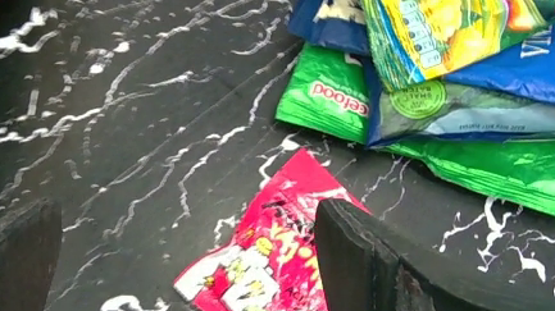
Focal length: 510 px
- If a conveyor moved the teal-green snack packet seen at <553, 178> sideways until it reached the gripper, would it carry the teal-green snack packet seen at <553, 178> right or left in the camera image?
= left
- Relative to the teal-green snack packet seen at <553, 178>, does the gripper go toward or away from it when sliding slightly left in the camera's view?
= away from
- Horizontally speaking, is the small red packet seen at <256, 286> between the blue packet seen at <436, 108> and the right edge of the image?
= no
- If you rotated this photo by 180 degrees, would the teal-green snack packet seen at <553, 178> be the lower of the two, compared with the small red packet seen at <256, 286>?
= yes
